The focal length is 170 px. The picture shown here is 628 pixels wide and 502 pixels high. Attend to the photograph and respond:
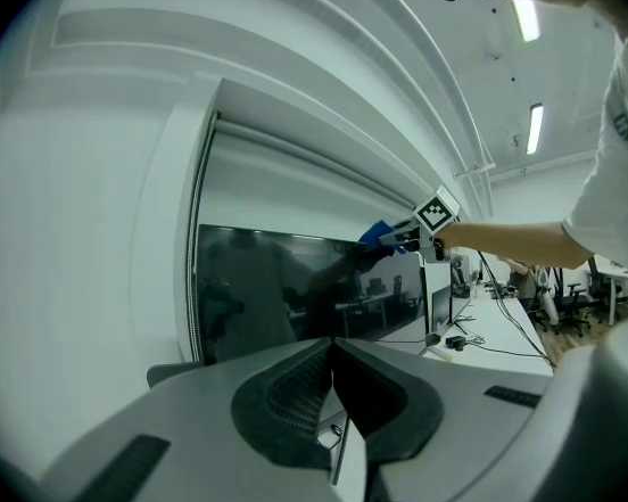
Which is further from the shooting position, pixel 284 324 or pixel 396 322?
pixel 396 322

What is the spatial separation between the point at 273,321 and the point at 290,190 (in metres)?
0.649

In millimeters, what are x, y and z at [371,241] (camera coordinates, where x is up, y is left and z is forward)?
(24, -148, 428)

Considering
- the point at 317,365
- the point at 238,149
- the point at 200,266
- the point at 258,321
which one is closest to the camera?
the point at 317,365

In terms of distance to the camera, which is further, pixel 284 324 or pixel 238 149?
pixel 238 149

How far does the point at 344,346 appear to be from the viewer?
0.311 feet

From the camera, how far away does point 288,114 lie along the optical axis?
61.5cm

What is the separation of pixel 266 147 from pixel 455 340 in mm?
1252

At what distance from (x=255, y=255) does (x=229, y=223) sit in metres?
0.427

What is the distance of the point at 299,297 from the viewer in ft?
0.923

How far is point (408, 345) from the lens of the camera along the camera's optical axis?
0.451 meters

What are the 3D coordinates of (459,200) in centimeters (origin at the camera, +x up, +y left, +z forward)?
(69.6, -196.4, 183.3)

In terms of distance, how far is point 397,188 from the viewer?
1243 mm

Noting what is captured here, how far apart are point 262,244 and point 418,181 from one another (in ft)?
4.740

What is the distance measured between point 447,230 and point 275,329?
0.397m

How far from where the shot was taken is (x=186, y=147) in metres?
0.351

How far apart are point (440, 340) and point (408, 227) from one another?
75.1 cm

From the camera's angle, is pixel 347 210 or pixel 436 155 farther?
pixel 436 155

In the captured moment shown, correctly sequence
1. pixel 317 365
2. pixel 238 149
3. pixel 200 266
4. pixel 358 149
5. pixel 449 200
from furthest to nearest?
pixel 358 149, pixel 238 149, pixel 449 200, pixel 200 266, pixel 317 365

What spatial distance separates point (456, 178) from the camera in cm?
133.6

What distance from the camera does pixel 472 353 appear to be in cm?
49.9

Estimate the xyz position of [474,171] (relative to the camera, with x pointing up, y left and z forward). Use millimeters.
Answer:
(781, -1530, 1160)

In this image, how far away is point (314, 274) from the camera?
0.997 ft
